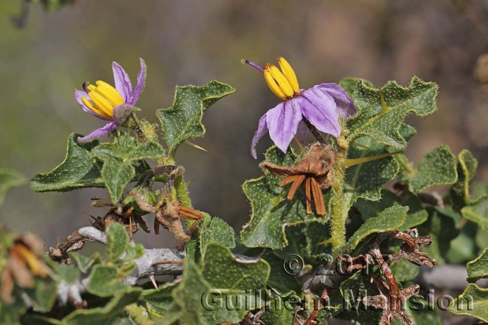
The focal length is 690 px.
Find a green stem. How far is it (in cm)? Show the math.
Position in the image: (337, 195)
Opposite edges: (335, 250), (343, 130)
Apparent size = √((343 − 335)² + (250 − 130)²) = 120 px
Physical size ≈ 2.1 cm
Depth = focal length × physical size / apparent size = 690 × 2.1 / 120 = 12.1 cm
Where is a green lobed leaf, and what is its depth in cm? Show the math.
Position in the image: (274, 206)
Opposite edges: (267, 246), (288, 148)
Apparent size = √((288 − 267)² + (246 − 148)²) = 100 px
Physical size ≈ 1.7 cm
Depth = focal length × physical size / apparent size = 690 × 1.7 / 100 = 11.7 cm
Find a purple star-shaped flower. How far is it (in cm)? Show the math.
Position in the image: (299, 107)
Opposite edges: (259, 119), (355, 107)
Apparent size = √((355 − 259)² + (119 − 107)²) = 97 px
Physical size ≈ 1.7 cm
Depth = focal length × physical size / apparent size = 690 × 1.7 / 97 = 12.1 cm
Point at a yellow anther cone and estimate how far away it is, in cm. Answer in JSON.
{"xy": [289, 73], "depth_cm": 12.6}
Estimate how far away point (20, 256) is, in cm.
9.4
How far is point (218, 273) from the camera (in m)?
0.11
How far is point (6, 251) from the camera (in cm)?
9.4
